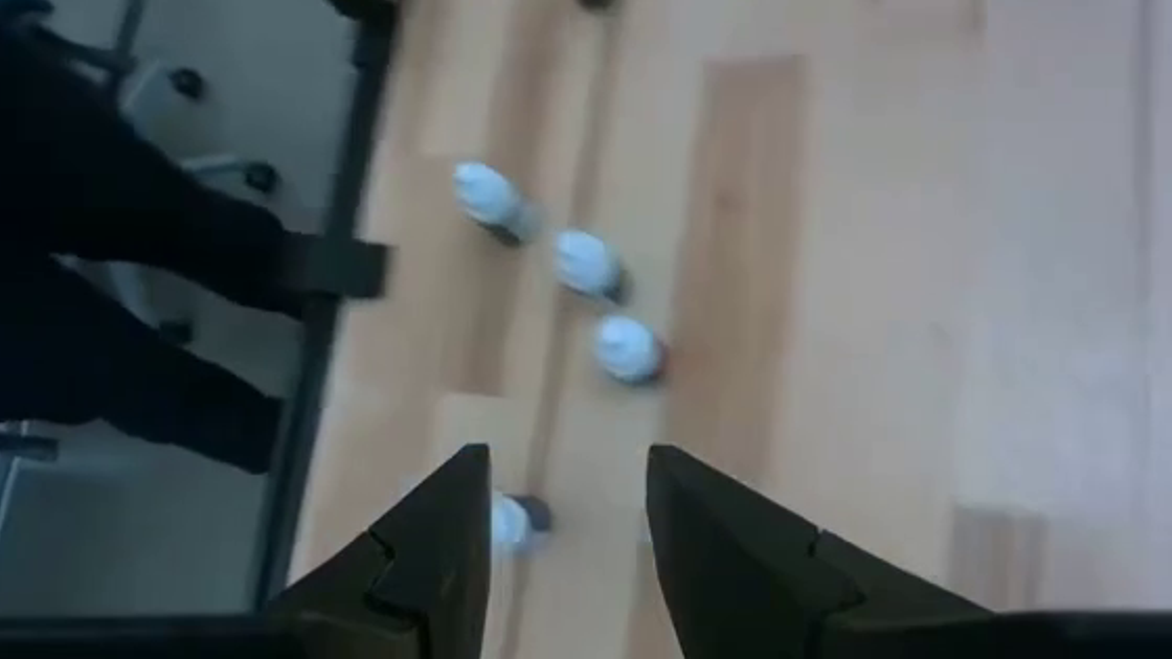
- Toward the tiny white-capped bottle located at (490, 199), does the white cap located at (624, 339) need to move up or down in the image?
= up
- Compared with 4 centimeters, is the tiny white-capped bottle wider? Yes or no?
= No
